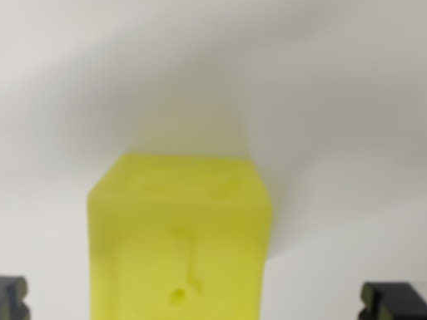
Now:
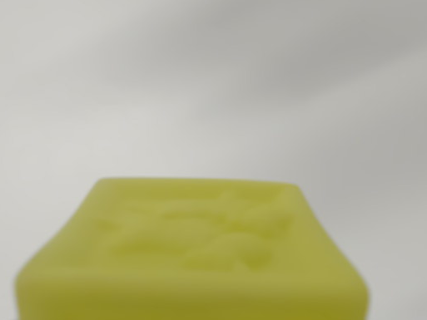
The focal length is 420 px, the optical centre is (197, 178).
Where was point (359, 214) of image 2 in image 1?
out of view
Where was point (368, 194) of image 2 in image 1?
out of view
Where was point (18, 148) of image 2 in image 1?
out of view
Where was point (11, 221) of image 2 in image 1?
out of view
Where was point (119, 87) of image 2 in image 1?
[17, 149]
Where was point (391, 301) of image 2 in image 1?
out of view
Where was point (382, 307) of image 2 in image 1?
out of view
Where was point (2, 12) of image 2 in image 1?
out of view
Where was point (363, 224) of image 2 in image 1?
out of view
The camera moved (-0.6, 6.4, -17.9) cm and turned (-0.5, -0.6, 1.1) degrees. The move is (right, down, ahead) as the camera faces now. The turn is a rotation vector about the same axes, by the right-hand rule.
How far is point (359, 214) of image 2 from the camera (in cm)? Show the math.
Same point in image 1: out of view, so can't triangulate
Depth ≈ 37.6 cm
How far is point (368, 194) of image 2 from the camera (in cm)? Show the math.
Same point in image 1: out of view, so can't triangulate
Depth ≈ 37.0 cm
